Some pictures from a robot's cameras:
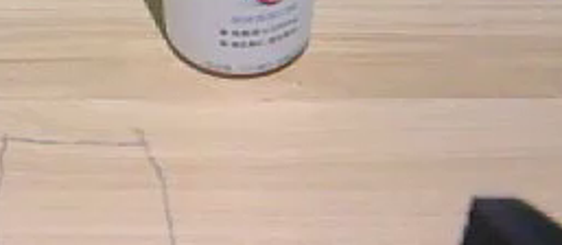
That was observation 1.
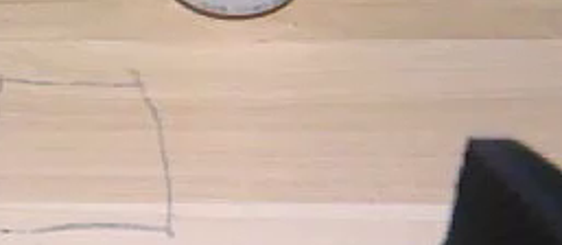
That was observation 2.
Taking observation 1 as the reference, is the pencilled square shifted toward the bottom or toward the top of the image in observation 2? toward the top
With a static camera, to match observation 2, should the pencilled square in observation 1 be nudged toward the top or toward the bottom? toward the top
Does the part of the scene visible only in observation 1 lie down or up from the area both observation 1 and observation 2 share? up
